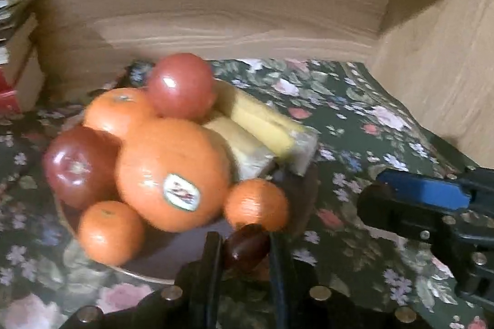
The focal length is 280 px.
The oval sticker has a width of 14 mm.
From one end to the other, the oval sticker is roughly 21 mm.
The real-world distance between the brown plate at pixel (x=167, y=251) and the dark red apple at pixel (x=78, y=161) is approximately 73 mm.
